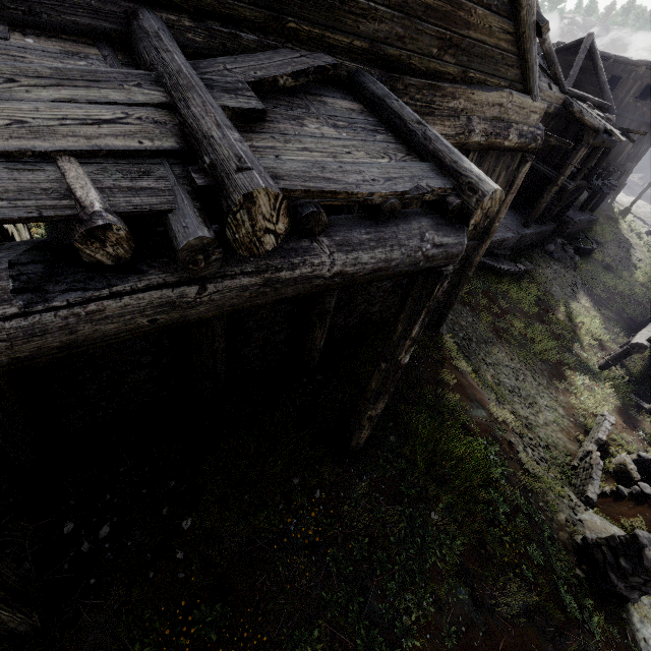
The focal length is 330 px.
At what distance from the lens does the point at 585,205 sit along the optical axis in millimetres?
23844

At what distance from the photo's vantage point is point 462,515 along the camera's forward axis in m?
5.74

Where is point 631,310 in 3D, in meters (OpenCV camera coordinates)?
(19.02, -0.92, 20.25)

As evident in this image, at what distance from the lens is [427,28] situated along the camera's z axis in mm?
3959

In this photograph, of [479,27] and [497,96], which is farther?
[497,96]

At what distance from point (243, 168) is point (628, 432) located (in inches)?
652

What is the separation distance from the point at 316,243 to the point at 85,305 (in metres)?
1.44

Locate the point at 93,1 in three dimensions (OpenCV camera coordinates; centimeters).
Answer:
(-176, -245, 246)

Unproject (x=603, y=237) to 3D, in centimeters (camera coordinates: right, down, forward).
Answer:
(2221, -702, 2598)

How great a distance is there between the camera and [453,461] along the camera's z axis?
6.12 meters

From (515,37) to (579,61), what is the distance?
24206mm

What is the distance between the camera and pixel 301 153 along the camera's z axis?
2543 mm

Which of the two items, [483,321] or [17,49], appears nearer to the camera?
[17,49]

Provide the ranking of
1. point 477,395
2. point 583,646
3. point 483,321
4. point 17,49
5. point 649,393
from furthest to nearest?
point 649,393 > point 483,321 > point 477,395 > point 583,646 > point 17,49

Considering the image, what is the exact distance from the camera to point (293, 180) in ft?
7.16

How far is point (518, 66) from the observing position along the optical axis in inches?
201

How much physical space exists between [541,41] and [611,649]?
74.0ft

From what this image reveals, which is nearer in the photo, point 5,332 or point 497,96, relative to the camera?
point 5,332

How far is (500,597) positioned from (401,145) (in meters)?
6.51

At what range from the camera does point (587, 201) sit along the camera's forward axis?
23672 millimetres

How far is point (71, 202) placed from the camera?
157 cm

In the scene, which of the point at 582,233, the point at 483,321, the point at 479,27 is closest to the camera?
the point at 479,27

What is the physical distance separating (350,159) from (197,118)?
4.07 ft
